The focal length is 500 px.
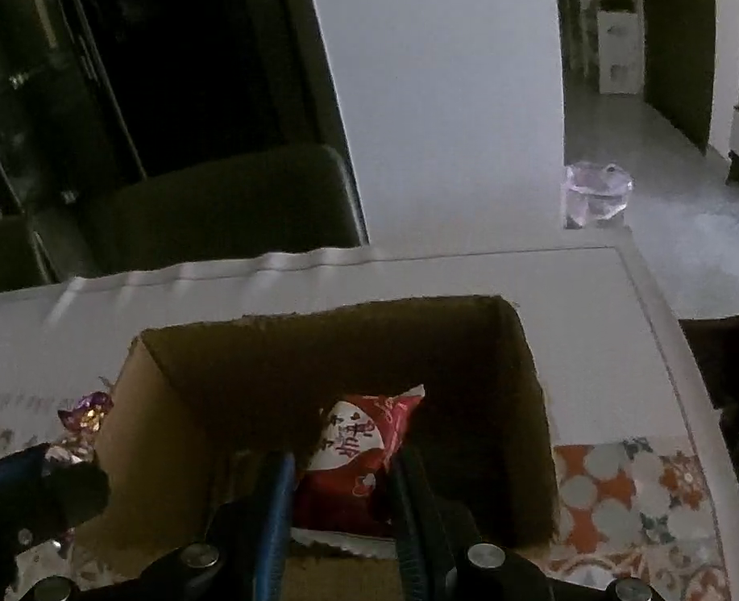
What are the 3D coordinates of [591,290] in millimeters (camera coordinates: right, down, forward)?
(230, -12, 478)

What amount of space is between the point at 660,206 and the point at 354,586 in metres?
2.158

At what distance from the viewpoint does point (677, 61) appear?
7.307ft

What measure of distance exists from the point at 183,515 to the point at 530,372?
25.1 cm

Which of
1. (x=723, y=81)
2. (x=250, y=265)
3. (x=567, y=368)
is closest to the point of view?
(x=567, y=368)

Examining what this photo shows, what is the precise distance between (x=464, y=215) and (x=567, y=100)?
2073 mm

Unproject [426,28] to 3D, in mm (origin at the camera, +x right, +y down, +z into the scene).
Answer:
(148, -671, 1094)

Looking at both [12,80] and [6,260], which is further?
[12,80]

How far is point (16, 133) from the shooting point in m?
1.455

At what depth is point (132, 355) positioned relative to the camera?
285 mm

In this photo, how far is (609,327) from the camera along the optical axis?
17.07 inches

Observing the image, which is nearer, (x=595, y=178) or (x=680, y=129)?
(x=595, y=178)

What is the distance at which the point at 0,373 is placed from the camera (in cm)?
55.7

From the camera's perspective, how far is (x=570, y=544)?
0.291 meters

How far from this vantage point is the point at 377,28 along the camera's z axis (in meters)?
1.100

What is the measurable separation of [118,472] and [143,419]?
4.3cm

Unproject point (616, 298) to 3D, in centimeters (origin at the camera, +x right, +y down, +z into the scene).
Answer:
(25.1, -0.4, 46.2)

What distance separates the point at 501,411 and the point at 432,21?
1.081 m

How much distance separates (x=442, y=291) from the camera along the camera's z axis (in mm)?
519

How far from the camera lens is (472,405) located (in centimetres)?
32.4

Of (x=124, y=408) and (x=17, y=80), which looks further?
(x=17, y=80)

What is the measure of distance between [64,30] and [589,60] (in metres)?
3.155

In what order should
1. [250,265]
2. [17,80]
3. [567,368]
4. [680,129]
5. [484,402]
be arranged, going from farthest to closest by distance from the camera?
[680,129] → [17,80] → [250,265] → [567,368] → [484,402]
